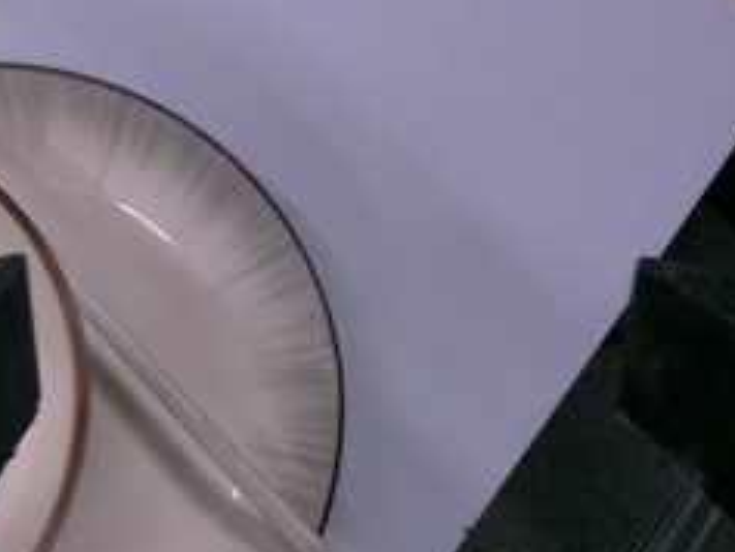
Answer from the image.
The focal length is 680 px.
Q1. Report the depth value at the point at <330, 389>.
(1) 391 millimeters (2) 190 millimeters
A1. 2

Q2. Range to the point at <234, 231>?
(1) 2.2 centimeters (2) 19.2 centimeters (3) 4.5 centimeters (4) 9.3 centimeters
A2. 2

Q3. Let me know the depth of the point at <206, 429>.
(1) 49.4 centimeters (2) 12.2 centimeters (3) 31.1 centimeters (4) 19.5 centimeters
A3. 4

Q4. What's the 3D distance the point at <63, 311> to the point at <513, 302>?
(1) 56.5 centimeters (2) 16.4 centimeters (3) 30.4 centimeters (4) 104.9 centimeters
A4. 2

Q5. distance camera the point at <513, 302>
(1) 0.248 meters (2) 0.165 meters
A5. 1

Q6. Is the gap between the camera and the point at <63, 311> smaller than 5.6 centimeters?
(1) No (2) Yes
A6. 1

